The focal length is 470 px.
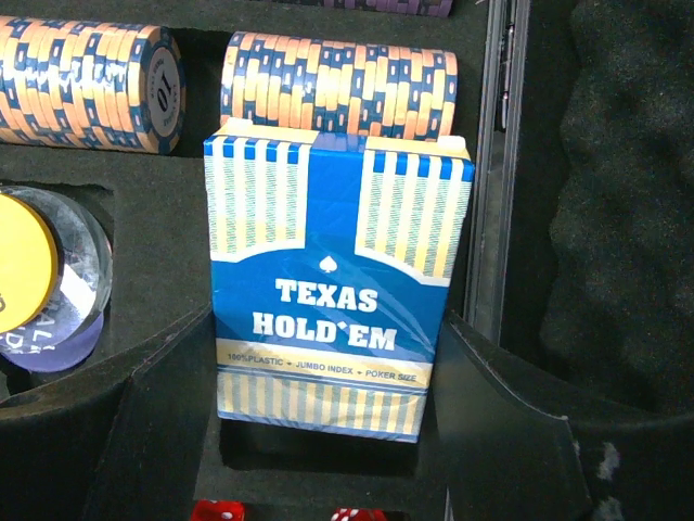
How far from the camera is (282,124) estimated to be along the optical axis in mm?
139

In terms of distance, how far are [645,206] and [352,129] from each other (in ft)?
0.28

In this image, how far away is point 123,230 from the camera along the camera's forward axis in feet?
0.50

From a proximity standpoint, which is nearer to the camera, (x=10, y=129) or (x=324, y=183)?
(x=324, y=183)

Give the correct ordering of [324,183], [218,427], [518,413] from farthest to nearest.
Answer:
[218,427] > [324,183] > [518,413]

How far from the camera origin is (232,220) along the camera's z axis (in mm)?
118

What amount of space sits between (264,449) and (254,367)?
0.04 m

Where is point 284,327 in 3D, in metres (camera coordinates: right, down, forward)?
(-0.017, 0.019, 0.131)

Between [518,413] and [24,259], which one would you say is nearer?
[518,413]

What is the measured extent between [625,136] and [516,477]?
109 mm

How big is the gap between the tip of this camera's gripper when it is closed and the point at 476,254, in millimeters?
54

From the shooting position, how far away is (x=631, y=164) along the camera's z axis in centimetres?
13.3

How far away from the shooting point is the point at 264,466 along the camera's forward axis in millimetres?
160

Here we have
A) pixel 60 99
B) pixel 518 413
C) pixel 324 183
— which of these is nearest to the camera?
pixel 518 413

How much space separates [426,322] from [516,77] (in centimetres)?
8.3

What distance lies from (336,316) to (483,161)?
7.2 cm

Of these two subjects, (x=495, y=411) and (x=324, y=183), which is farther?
(x=324, y=183)

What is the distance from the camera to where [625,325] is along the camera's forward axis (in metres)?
0.13

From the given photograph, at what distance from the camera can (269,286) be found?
12.6cm

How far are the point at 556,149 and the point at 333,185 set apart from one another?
0.270ft

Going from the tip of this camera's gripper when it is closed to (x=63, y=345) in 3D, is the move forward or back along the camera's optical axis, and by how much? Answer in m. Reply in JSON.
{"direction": "forward", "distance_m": 0.021}

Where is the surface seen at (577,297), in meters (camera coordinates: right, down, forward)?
(0.072, 0.012, 0.148)

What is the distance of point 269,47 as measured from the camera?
137 millimetres

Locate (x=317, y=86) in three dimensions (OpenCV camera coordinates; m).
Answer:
(-0.009, -0.050, 0.135)

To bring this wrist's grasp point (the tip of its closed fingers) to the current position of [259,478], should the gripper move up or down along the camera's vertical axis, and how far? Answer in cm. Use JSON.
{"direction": "down", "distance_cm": 5.6}

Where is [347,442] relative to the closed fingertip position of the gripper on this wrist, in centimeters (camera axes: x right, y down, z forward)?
(0.7, 4.7, 1.8)

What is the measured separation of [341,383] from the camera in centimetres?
13.9
